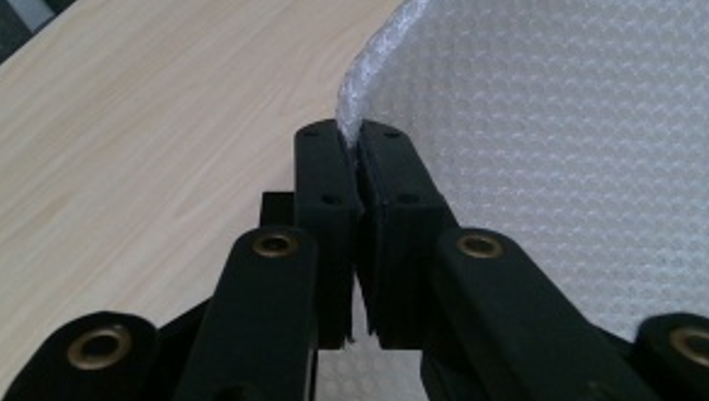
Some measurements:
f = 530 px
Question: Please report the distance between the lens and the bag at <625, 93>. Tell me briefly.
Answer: Roughly 153 mm.

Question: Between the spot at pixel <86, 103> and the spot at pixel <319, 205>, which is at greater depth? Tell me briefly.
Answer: The spot at pixel <86, 103> is farther.

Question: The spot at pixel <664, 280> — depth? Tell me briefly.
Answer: It's about 176 mm away.

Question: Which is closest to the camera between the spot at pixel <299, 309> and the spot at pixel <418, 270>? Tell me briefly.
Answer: The spot at pixel <299, 309> is nearer the lens.

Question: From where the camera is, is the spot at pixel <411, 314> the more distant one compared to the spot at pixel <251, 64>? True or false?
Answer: False

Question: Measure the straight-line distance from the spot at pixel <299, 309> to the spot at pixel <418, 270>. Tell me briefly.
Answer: I'd say 26 mm.

